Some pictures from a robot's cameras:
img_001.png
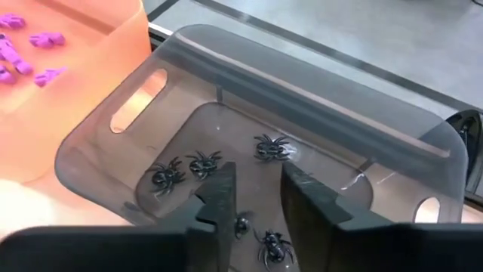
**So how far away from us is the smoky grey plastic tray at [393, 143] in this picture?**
Looking through the camera, the smoky grey plastic tray at [393, 143] is about 20cm away.

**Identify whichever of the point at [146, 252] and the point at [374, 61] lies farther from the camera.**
Measured from the camera, the farther of the point at [146, 252] and the point at [374, 61] is the point at [374, 61].

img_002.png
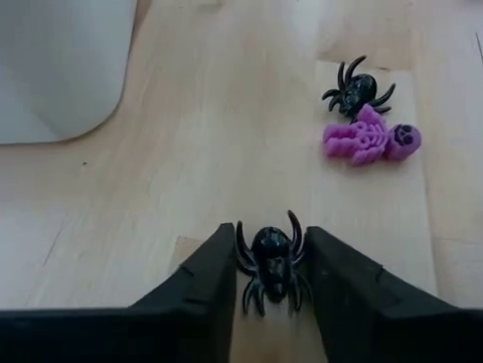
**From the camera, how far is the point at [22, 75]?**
The distance from the camera to the point at [22, 75] is 10cm.

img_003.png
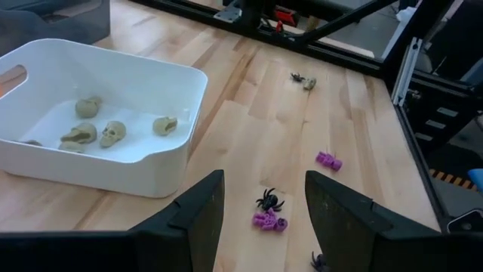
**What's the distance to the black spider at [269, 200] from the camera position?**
The black spider at [269, 200] appears at a camera distance of 27cm.

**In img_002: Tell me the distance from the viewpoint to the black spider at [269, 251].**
Measured from the camera, the black spider at [269, 251] is 10cm away.

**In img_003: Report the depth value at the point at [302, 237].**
As far as I can tell, the point at [302, 237] is 25cm from the camera.

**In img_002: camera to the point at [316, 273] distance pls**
The camera is separated from the point at [316, 273] by 9cm.

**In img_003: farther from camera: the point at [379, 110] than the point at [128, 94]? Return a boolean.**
true

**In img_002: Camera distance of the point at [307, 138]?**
The distance between the camera and the point at [307, 138] comes out to 13cm.

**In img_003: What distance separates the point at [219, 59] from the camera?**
The z-distance from the camera to the point at [219, 59] is 49cm.

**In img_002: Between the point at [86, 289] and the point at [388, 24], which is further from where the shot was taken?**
Of the point at [388, 24] and the point at [86, 289], the more distant from the viewpoint is the point at [388, 24].

